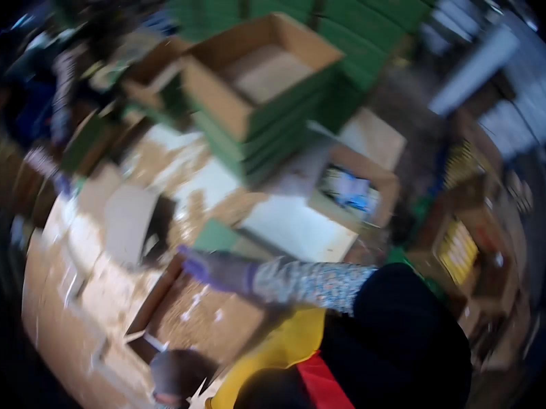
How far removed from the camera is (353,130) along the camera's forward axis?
2.464ft

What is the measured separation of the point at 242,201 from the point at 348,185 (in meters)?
0.351

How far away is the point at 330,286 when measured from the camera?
31.9cm

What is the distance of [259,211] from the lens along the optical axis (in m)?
0.683

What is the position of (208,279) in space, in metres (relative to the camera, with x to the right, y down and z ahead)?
(-0.108, 0.128, 0.327)

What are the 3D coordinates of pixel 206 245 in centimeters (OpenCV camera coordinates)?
(-17.1, 10.6, 51.3)

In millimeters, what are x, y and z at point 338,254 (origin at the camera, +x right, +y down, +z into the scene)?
(218, 168, 668)

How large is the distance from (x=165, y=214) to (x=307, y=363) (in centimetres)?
62.6

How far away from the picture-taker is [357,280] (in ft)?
1.032

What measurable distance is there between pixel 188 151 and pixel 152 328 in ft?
2.016

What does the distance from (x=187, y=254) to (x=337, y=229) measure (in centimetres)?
48.3

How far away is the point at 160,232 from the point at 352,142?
2.542 ft

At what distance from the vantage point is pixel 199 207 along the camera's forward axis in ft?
2.201

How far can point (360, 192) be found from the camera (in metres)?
0.658

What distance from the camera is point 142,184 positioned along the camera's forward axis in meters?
0.687

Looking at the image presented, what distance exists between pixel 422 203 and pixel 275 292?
1459mm

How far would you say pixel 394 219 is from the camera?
4.350 feet

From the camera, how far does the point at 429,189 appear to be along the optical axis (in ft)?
4.375
